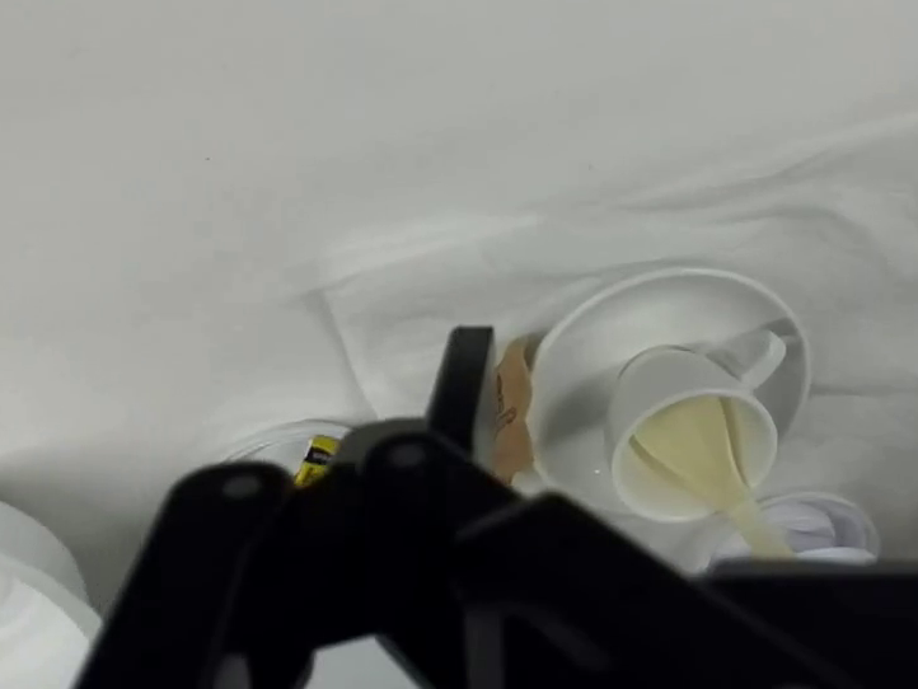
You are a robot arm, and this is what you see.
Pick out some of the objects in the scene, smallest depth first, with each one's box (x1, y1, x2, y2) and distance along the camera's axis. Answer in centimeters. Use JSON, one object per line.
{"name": "white cup", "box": [605, 332, 787, 521], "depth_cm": 33.9}
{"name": "white saucer", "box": [528, 267, 812, 514], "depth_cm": 36.4}
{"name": "small white container", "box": [683, 492, 880, 572], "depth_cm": 42.6}

